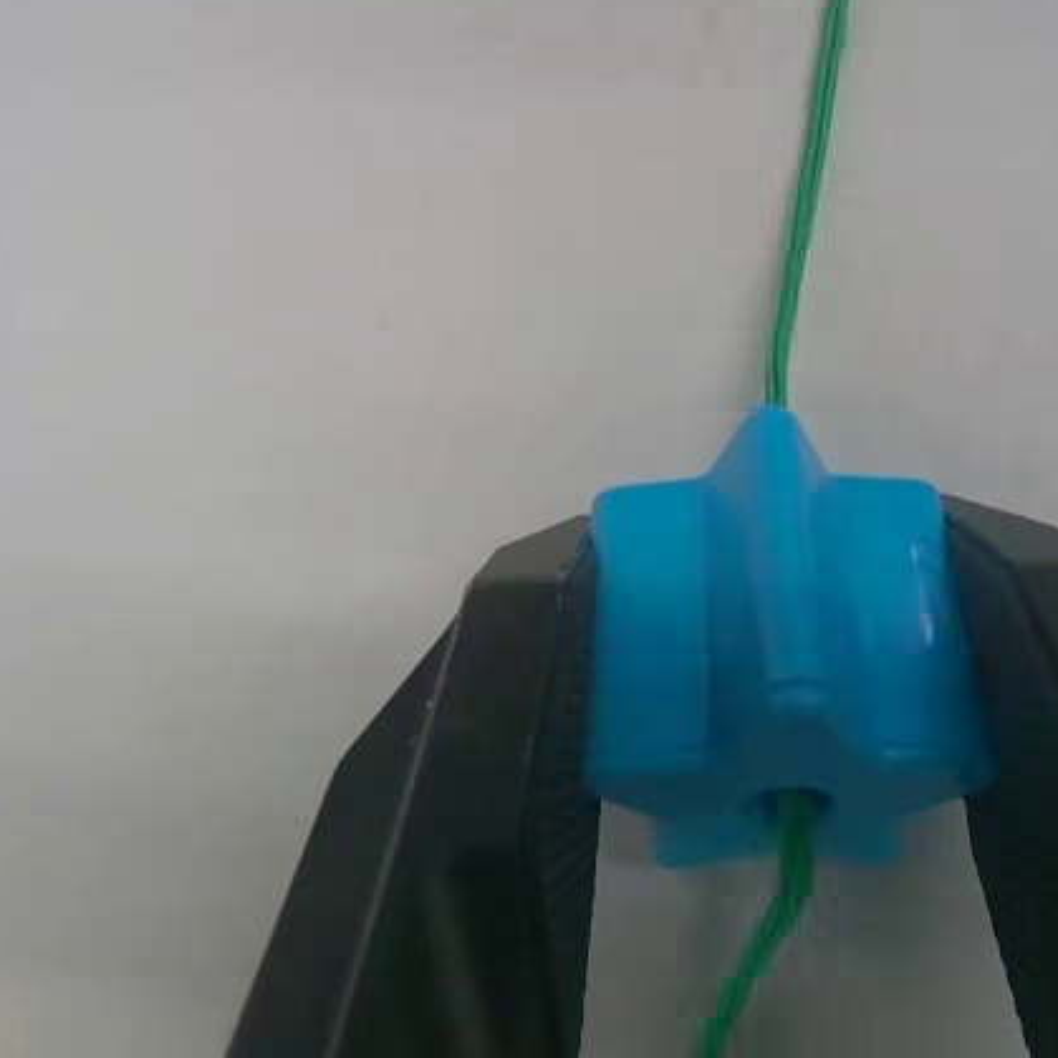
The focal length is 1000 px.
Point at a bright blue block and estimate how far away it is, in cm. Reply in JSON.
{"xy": [781, 630], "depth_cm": 7.2}
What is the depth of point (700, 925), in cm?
9.1
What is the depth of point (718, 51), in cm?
12.8
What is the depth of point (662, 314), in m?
0.117
